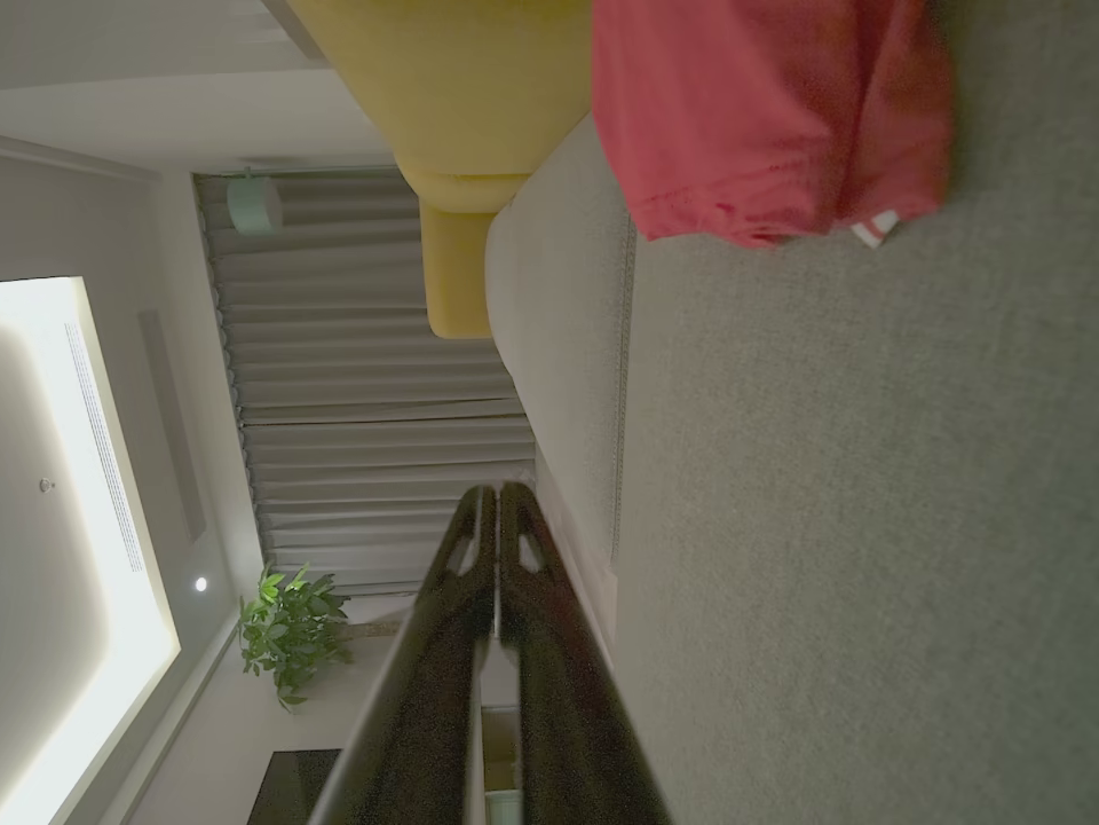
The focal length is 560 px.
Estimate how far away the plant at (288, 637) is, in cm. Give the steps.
True size ≈ 58.7 cm
Edges: (239, 642), (338, 633)
Apparent size = √((338 − 239)² + (642 − 633)²) = 99 px
Distance = focal length × true size / apparent size = 560 × 58.7 / 99 = 332.0 cm
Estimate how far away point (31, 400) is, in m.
2.411
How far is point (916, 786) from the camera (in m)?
0.142
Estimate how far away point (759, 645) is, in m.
0.212
